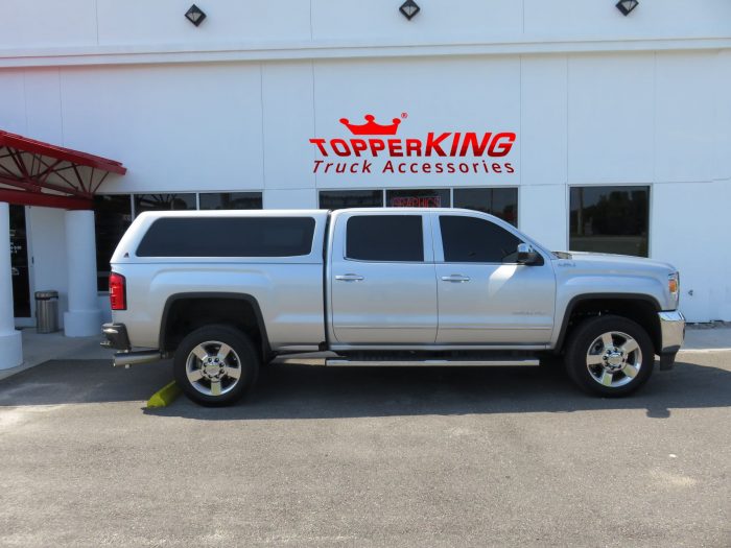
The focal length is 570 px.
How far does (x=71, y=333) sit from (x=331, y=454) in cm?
733

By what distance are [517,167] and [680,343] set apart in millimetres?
5210

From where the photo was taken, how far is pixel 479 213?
20.1ft

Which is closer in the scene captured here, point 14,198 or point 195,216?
point 195,216

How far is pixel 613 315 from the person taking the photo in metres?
5.92

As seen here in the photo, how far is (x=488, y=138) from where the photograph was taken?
10.3 meters

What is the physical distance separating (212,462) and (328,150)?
278 inches

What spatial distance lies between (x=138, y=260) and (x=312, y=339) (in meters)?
1.97

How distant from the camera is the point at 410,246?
19.6ft

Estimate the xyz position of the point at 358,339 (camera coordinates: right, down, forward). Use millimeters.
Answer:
(-71, 688, 5910)

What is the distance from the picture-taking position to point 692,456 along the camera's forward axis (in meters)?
4.41

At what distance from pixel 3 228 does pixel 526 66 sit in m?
8.82

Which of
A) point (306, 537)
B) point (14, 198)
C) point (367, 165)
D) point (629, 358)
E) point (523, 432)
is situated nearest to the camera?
point (306, 537)

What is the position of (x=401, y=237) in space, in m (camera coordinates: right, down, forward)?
(0.38, -0.39, 6.01)

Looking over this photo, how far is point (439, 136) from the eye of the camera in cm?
1034

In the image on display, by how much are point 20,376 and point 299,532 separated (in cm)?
570

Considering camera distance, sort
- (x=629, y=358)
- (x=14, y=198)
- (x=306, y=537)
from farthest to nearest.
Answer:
(x=14, y=198)
(x=629, y=358)
(x=306, y=537)

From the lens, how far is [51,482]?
4.13 meters

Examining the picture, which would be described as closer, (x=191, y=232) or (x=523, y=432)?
(x=523, y=432)

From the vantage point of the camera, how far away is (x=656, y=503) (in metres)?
3.67

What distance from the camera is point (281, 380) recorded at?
6.86 meters

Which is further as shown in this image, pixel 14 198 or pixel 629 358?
pixel 14 198

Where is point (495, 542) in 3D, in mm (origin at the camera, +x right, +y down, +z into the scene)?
(751, 1551, 3266)
